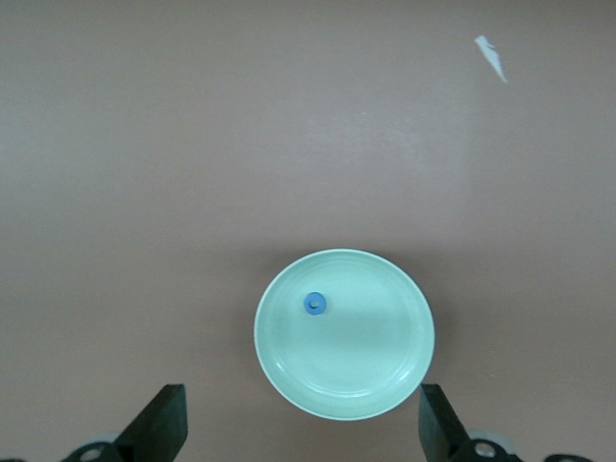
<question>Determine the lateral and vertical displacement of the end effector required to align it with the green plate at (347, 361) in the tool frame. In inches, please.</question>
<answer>right by 1.2 in, down by 3.9 in</answer>
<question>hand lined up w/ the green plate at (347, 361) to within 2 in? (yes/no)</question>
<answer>no</answer>
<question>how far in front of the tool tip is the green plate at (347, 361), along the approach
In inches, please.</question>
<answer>11.2 in</answer>
